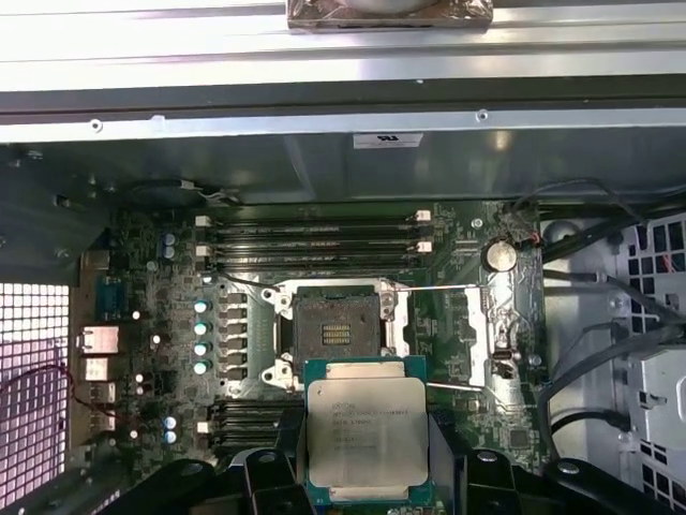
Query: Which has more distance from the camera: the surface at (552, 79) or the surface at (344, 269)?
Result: The surface at (344, 269)
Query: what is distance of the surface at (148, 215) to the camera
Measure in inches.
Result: Roughly 11.9 in
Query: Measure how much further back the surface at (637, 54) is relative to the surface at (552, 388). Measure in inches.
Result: Roughly 2.3 in
